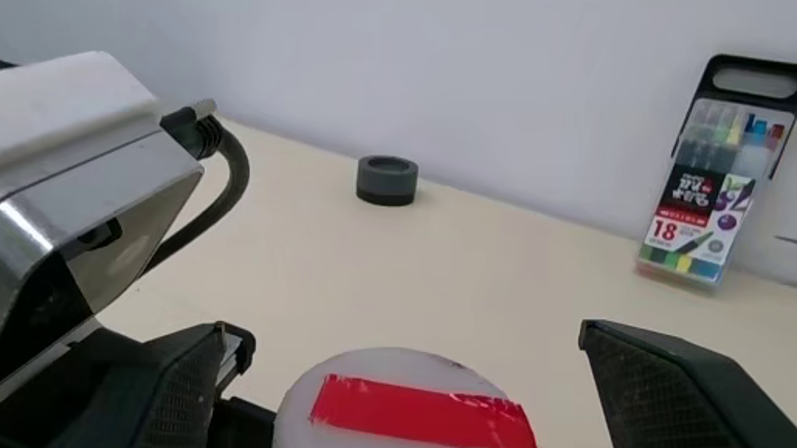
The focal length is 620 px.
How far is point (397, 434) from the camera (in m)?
0.089
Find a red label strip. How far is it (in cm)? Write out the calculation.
Pixel: (455, 420)
Edge pixels: (321, 389), (533, 440)
Size in the image = √((533 - 321)² + (440 - 389)²) = 218 px
Physical size ≈ 3.4 cm
Depth = focal length × physical size / size in the image = 620 × 3.4 / 218 = 9.7 cm
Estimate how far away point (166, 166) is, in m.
0.111
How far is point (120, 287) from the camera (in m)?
0.128
